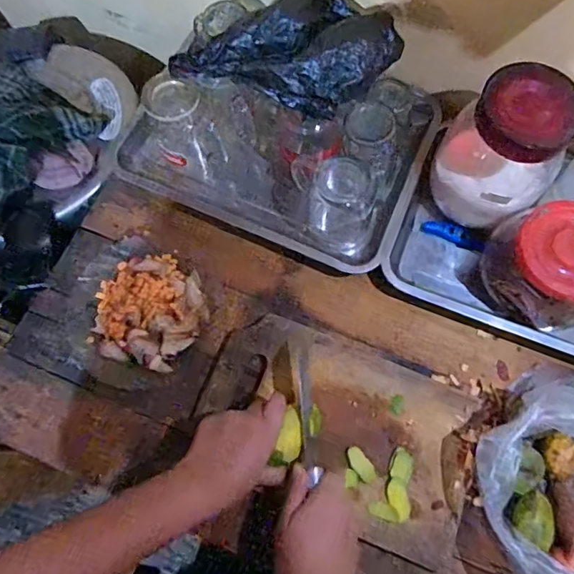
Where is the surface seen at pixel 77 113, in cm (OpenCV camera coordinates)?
(-30.4, -25.8, 74.0)

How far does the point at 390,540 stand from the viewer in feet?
1.817

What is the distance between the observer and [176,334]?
1.993 feet

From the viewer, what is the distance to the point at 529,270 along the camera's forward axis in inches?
20.29

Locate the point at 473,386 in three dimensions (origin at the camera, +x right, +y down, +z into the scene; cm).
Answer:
(21.9, 11.2, 60.5)

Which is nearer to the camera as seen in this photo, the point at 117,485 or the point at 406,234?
the point at 117,485

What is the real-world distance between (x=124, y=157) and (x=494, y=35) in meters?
0.488

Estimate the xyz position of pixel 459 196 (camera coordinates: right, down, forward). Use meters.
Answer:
(0.210, -0.111, 0.600)

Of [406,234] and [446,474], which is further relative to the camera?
[406,234]

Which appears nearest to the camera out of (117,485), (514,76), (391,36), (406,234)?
(514,76)

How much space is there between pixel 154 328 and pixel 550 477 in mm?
458

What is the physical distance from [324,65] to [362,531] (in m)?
0.486

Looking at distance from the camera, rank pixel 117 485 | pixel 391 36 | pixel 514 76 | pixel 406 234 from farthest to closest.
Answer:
pixel 406 234 → pixel 117 485 → pixel 391 36 → pixel 514 76

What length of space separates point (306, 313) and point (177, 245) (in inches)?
7.37

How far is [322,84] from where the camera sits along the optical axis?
0.528 metres

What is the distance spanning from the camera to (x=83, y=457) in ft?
1.978

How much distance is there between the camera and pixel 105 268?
0.652 m

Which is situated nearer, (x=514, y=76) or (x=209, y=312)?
(x=514, y=76)

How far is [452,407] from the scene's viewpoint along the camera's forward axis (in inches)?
23.15

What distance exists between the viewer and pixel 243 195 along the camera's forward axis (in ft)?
2.279

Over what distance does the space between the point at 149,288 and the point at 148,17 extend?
0.504 metres

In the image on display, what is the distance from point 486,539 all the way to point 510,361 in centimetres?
19.2

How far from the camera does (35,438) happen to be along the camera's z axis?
2.026 ft
